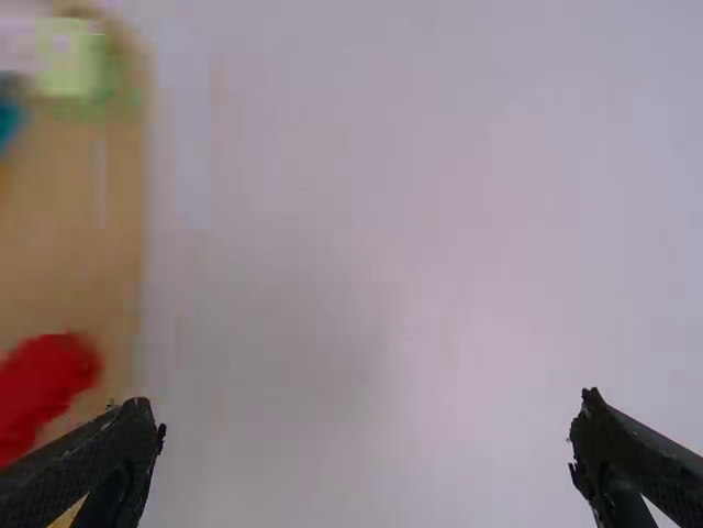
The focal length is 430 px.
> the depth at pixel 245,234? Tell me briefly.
It's 204 mm away.
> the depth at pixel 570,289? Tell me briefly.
It's 226 mm away.
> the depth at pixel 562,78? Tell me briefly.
It's 236 mm away.
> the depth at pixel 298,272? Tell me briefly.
It's 206 mm away.
